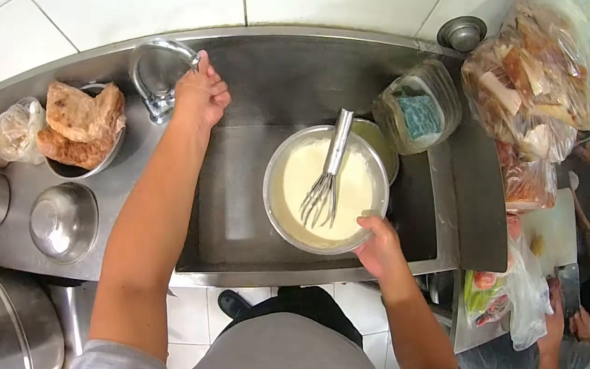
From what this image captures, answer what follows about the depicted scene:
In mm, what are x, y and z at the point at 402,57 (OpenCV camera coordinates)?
(207, -233, 472)

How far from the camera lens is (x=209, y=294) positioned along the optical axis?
1237 mm

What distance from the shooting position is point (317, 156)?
469mm

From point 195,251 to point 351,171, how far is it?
42.6cm

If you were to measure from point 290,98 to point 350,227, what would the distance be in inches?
13.10

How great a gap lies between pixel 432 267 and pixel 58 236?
712mm

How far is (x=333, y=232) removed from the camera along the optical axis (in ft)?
1.487

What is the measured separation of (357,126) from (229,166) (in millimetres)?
336

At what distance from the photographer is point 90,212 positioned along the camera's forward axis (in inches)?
17.01

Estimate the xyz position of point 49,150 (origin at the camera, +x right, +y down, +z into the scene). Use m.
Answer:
(-0.425, -0.069, 0.366)

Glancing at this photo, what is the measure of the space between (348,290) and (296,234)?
3.005 ft

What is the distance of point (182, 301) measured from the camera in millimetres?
1157

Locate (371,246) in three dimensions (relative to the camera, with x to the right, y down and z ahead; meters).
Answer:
(0.119, 0.092, 0.424)

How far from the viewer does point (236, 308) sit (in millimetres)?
1179

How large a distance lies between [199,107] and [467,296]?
587 mm

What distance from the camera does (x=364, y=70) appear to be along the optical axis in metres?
0.530

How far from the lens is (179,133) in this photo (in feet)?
1.020

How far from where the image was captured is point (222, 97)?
0.389m
